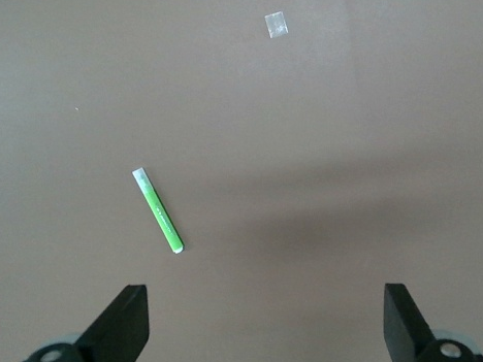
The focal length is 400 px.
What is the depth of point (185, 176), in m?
0.56
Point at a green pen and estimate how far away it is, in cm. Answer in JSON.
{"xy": [142, 181], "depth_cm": 56.0}
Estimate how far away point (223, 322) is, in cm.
58.9
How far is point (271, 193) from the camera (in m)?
0.55
